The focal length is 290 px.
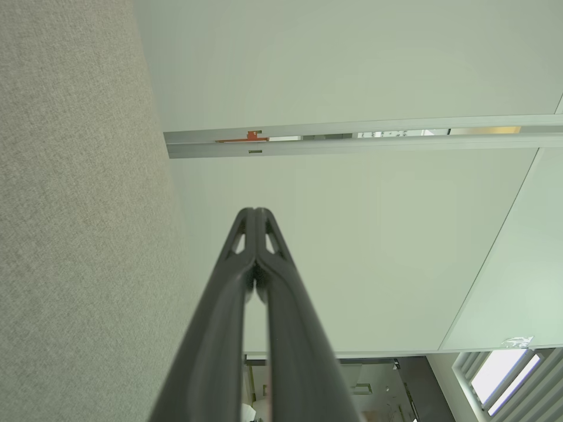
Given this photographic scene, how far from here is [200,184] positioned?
0.81m

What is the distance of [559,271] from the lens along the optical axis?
3.455 ft

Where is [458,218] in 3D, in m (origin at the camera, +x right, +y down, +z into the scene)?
(0.530, 0.021, 0.906)

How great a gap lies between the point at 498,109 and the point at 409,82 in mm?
234

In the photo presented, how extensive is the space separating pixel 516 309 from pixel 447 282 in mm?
349

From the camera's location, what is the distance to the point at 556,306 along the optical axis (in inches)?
45.20

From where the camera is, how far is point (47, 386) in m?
0.17

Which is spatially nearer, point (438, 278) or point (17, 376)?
point (17, 376)

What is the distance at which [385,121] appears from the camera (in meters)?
0.73

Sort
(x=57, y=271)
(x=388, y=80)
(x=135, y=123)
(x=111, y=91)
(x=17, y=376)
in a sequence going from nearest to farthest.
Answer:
(x=17, y=376) → (x=57, y=271) → (x=111, y=91) → (x=135, y=123) → (x=388, y=80)

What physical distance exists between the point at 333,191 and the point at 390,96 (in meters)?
0.28

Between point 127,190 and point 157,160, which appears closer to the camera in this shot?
point 127,190

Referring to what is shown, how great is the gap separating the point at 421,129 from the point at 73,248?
786mm

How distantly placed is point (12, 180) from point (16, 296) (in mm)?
69

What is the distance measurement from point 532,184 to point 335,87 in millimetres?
638

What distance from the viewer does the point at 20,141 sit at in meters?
0.15

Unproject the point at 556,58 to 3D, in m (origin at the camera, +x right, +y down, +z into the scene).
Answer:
(0.616, -0.341, 0.657)

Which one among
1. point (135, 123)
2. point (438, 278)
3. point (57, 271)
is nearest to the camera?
point (57, 271)

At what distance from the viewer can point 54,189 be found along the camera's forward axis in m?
0.18

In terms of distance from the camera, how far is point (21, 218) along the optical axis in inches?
5.95

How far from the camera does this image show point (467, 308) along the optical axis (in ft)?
3.73

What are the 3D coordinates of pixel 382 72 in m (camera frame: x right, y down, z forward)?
(0.233, -0.319, 0.667)

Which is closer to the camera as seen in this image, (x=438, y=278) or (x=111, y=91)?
(x=111, y=91)
